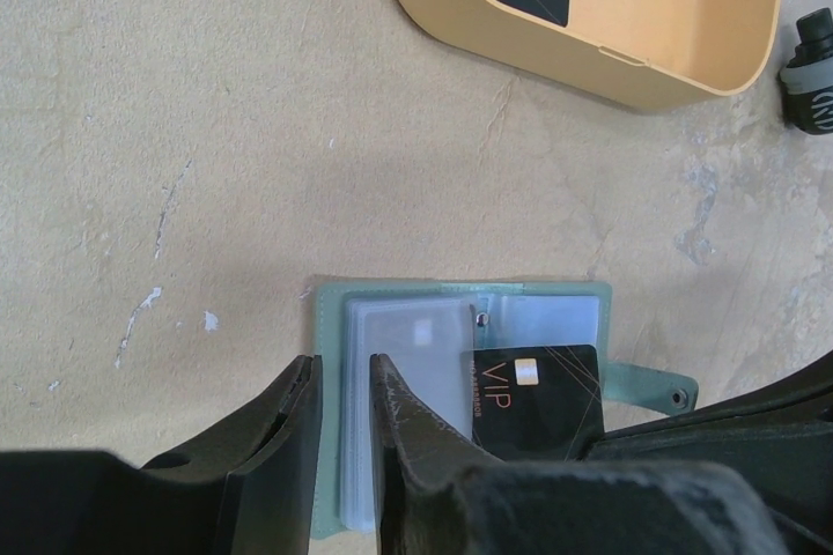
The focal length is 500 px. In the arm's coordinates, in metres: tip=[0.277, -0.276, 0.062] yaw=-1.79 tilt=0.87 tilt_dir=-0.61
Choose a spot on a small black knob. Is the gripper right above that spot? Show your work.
Small black knob: pixel (820, 72)
Going straight down, the gripper lands at: (297, 340)
Error right in the image ~ 0.296 m
Error up in the image ~ 0.138 m
Image right, in the arm's axes = (cos(yaw), sin(yaw)) = (cos(-1.79), sin(-1.79)) = (-0.217, -0.976)
Image up, in the arm's axes = (-sin(yaw), cos(yaw)) = (0.976, -0.217)
Move = error right * image right + error up * image up = 0.296 * (-0.217, -0.976) + 0.138 * (0.976, -0.217) = (0.070, -0.319) m
Goal = tip + move = (0.277, -0.276) + (0.070, -0.319) = (0.347, -0.595) m
Length of the move = sqrt(0.070**2 + (-0.319)**2) = 0.327 m
Lined up (within 0.02 m)? 0.327 >= 0.02, so no
